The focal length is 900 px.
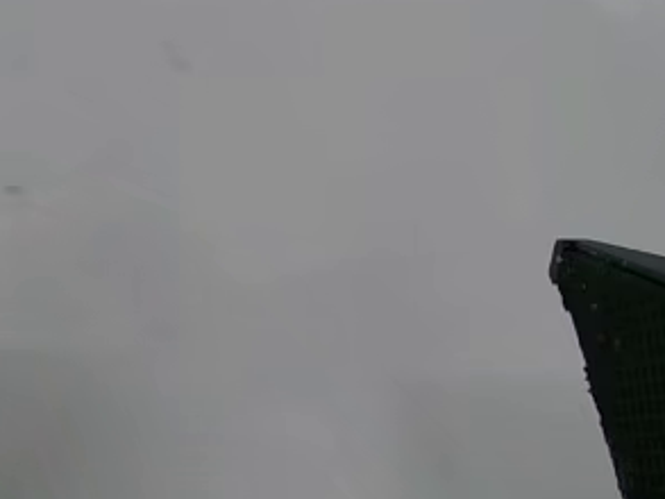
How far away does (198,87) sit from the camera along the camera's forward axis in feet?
0.622

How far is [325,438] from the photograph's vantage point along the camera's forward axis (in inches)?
5.04

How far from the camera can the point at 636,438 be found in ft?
0.308

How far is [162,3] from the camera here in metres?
0.207
